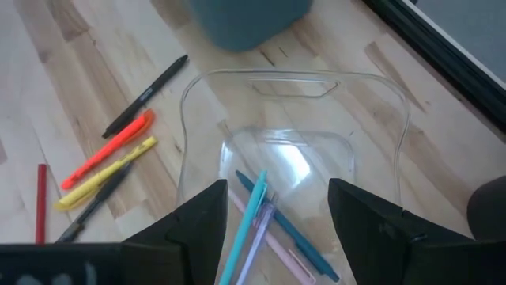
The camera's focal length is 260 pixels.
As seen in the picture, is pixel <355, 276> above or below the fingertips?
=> below
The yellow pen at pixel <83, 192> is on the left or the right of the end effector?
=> left
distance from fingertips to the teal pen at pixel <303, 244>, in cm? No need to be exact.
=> 17 centimetres
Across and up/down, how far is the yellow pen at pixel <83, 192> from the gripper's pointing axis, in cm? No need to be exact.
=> left 20 centimetres, down 10 centimetres
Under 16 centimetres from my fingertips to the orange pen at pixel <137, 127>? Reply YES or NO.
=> NO
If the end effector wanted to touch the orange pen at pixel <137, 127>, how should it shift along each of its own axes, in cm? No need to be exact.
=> left 15 centimetres, down 3 centimetres, forward 20 centimetres
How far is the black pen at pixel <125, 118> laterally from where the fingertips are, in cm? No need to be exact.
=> left 17 centimetres
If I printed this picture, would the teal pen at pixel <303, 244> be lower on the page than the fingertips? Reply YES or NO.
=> YES
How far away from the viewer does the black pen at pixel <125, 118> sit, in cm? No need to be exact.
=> 32 centimetres
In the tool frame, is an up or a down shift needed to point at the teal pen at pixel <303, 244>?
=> down
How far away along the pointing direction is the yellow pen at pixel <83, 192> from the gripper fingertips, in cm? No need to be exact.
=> 16 centimetres
